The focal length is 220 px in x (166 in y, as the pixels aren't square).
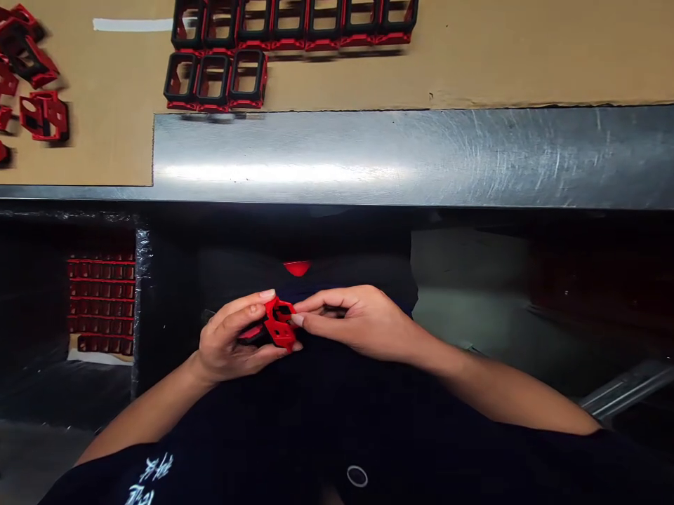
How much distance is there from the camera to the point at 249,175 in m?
0.21

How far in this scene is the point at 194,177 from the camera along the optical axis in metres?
0.20

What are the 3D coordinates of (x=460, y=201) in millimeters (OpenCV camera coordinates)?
(117, -68, 262)

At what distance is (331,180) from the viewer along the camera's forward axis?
232mm

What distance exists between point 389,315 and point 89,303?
0.74 meters

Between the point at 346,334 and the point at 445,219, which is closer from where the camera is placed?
the point at 346,334

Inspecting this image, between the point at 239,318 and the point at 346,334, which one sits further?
the point at 346,334

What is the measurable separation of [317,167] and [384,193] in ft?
0.25

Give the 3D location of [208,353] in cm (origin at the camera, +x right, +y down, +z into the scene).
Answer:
(-11.5, 12.4, 18.3)

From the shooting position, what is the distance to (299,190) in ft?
0.75

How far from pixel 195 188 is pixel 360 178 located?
0.566 ft

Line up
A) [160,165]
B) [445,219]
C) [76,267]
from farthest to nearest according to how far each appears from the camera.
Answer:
[445,219] > [76,267] > [160,165]

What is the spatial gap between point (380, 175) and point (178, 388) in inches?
14.39

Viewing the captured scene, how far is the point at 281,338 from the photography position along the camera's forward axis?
0.20m

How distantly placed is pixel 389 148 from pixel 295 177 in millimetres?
98

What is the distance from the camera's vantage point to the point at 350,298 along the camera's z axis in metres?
0.21

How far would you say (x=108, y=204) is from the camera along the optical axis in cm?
26.5

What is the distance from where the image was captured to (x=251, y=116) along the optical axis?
0.686ft

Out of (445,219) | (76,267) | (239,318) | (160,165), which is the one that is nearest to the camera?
(239,318)

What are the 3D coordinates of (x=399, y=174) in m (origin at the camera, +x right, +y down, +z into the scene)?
(0.060, -0.104, 0.245)

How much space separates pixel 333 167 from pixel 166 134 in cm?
18.5

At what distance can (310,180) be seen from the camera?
0.23 m
